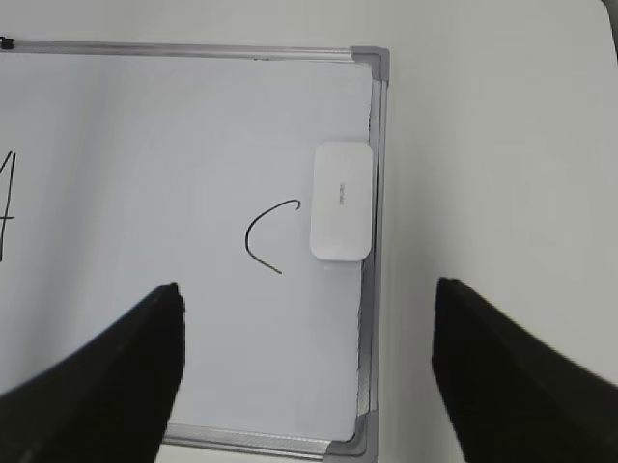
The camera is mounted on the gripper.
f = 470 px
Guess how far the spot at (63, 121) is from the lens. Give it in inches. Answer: 22.6 inches
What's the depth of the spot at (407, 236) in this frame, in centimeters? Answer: 49.6 centimeters
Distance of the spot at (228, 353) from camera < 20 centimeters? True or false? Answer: false
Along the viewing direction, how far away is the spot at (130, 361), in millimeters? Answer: 87 millimeters
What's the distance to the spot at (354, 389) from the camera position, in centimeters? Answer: 44.1 centimeters
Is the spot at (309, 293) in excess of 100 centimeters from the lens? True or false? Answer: false
